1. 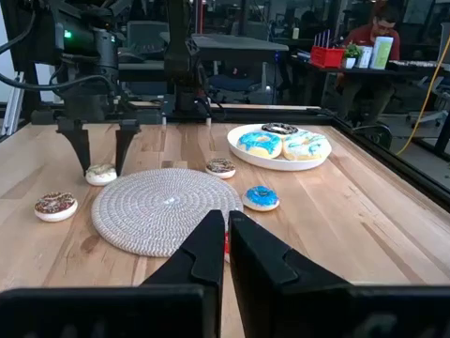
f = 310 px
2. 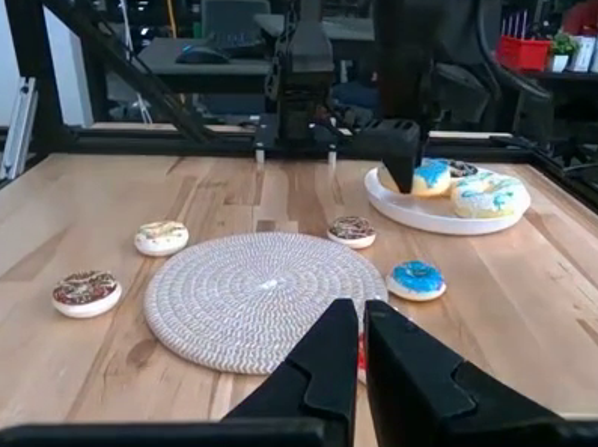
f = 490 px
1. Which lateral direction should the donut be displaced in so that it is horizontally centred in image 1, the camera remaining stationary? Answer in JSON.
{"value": "right"}
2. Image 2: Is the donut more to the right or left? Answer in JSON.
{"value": "left"}
